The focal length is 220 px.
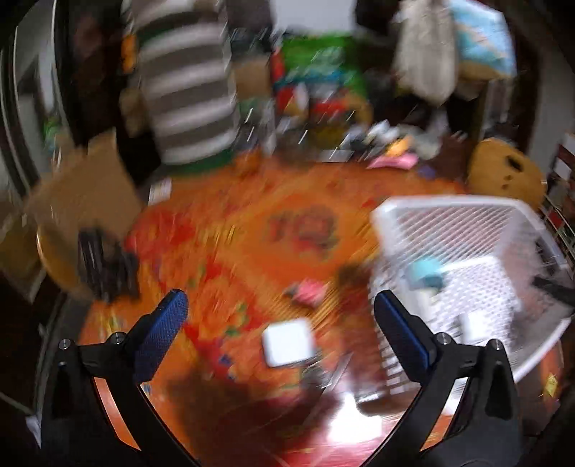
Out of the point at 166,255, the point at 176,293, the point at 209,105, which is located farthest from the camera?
the point at 209,105

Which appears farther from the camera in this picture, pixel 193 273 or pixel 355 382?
pixel 193 273

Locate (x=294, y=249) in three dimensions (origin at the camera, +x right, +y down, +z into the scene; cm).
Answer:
(2.0, 3.5, 33.4)

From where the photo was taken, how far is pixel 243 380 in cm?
19.4

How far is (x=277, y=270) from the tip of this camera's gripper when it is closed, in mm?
178

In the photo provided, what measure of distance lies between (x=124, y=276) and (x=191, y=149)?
1.199 ft

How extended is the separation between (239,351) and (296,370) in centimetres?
6.9

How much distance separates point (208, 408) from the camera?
0.549 feet

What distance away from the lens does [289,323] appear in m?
0.21

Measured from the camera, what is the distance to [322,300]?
0.27 metres

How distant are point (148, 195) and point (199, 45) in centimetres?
39.5

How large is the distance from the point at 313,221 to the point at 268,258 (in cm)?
10.7

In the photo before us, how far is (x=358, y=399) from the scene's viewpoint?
0.549 feet

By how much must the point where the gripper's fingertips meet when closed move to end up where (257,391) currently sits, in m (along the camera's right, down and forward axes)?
(-0.025, 0.142, 0.055)

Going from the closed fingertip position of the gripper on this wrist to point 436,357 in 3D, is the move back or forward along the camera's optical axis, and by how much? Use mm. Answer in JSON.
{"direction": "back", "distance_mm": 77}

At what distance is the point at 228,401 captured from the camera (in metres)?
0.17

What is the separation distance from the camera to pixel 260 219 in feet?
1.28

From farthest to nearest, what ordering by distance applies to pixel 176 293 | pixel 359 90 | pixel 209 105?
pixel 359 90 → pixel 209 105 → pixel 176 293

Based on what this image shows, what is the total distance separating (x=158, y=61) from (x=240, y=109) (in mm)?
281

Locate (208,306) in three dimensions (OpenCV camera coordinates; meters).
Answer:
(-0.095, 0.106, 0.267)

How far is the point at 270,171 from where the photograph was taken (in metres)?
0.51

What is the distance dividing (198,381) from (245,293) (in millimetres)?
132

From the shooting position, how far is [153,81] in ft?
1.22

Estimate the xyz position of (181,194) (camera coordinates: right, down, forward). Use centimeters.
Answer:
(-23.1, -7.2, 47.2)

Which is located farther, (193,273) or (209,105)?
(209,105)

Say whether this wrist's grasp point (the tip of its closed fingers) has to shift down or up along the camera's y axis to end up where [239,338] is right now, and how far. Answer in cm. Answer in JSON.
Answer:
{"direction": "down", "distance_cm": 9.9}

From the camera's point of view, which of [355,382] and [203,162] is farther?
[203,162]
